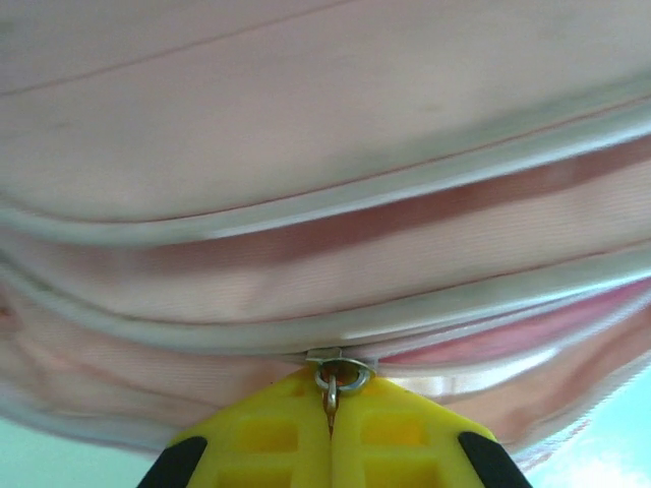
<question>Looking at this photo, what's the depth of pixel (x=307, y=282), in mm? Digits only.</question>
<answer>86</answer>
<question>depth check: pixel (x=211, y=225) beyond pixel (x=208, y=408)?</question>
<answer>No.</answer>
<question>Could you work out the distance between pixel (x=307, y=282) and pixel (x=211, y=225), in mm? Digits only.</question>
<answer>23</answer>
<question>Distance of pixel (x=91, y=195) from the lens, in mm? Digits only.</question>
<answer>88</answer>
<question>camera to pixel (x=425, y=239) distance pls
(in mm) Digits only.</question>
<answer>83</answer>
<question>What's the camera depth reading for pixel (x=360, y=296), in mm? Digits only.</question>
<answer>85</answer>
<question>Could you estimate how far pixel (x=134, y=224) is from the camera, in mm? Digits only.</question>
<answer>84</answer>
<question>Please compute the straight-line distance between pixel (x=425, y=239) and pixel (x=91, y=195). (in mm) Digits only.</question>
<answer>73</answer>
